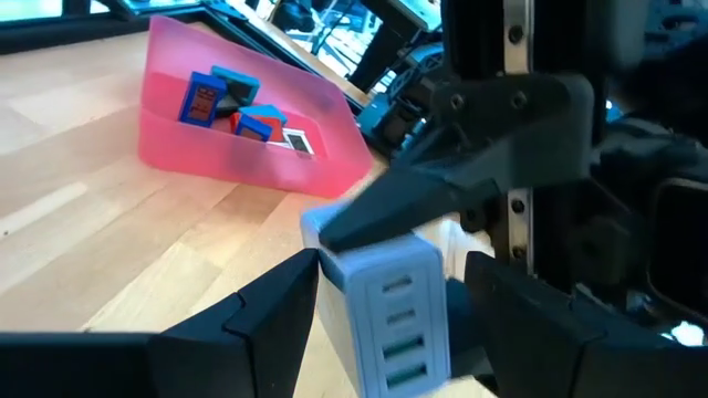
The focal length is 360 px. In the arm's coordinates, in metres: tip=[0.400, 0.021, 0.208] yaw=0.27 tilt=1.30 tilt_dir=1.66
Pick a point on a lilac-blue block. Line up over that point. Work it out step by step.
Lilac-blue block: at (387, 299)
Where the gripper would land: (390, 264)
Gap right in the picture ≈ -0.006 m
Gap up in the picture ≈ -0.018 m
Picture right, in the arm's axes = (cos(yaw), sin(yaw)) = (cos(0.27), sin(0.27)) = (0.964, 0.267)
Picture up, in the arm's axes = (-sin(yaw), cos(yaw)) = (-0.267, 0.964)
Move = gap right × picture right + gap up × picture up = -0.006 × (0.964, 0.267) + (-0.018) × (-0.267, 0.964) = (-0.001, -0.019) m
New position = tip + move = (0.400, 0.021) + (-0.001, -0.019) = (0.399, 0.002) m
Length of the move = √((-0.001)² + (-0.019)²) = 0.019 m
Lined up before moving (within 0.02 m)? 0.019 < 0.02, so yes
